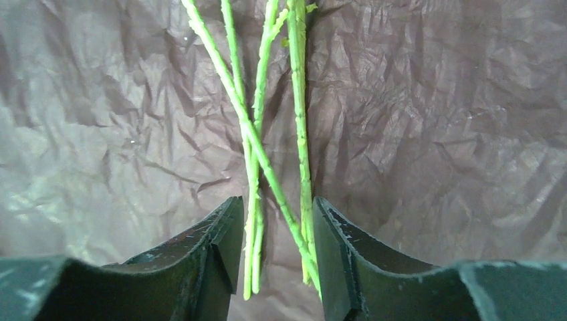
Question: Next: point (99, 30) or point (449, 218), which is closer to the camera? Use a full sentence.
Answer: In the depth comparison of point (99, 30) and point (449, 218), the closer one is point (449, 218).

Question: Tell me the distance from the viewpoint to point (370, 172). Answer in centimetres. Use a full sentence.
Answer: In camera coordinates, point (370, 172) has a depth of 15.3cm.

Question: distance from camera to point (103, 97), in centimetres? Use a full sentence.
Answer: The estimated depth of point (103, 97) from the camera is 22.0cm.

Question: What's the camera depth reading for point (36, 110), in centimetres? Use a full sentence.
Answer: The camera depth at point (36, 110) is 25.7cm.

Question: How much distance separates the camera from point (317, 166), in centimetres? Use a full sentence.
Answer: Along the camera's viewing axis, point (317, 166) is 16.3cm out.

